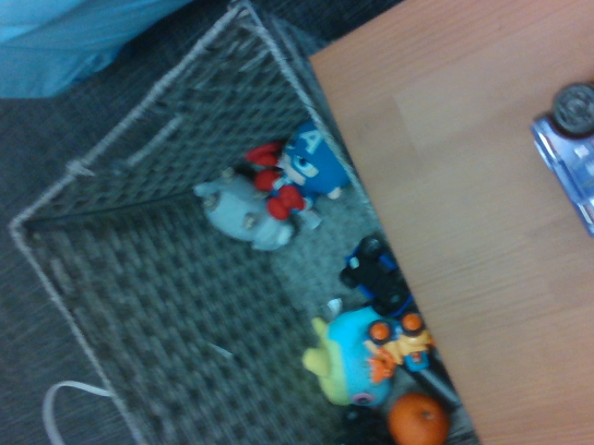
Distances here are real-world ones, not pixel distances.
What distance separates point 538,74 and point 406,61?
6.5cm

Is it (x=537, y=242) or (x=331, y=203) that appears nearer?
(x=537, y=242)

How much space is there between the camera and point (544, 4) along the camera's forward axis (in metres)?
0.31

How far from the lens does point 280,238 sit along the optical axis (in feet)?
2.80

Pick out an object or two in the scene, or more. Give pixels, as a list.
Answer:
- woven wicker basket (121, 285)

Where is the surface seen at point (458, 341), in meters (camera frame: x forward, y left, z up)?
(0.347, -0.085, -0.063)

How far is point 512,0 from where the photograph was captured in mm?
313

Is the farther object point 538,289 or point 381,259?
point 381,259

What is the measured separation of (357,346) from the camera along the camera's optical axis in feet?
2.65

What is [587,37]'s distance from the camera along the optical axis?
0.30 metres

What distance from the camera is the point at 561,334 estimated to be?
31.9 centimetres

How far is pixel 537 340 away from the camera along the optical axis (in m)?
0.33

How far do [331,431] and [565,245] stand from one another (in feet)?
1.87

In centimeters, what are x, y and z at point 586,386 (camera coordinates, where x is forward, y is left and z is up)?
(31.7, -13.9, -7.9)

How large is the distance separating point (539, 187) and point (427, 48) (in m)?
0.09

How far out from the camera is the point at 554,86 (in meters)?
0.31

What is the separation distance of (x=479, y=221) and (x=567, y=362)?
0.08m
